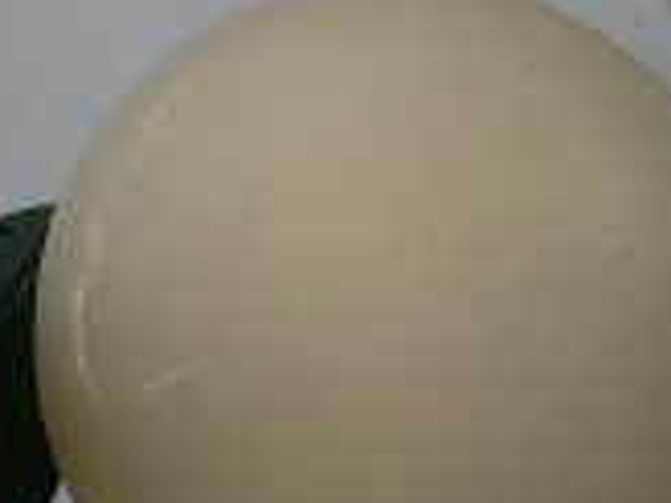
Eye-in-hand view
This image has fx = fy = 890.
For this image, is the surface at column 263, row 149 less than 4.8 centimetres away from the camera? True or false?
False
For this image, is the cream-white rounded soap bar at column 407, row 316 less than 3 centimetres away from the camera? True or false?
False
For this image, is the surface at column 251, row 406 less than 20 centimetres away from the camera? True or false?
True
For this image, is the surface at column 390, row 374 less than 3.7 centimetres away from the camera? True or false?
False
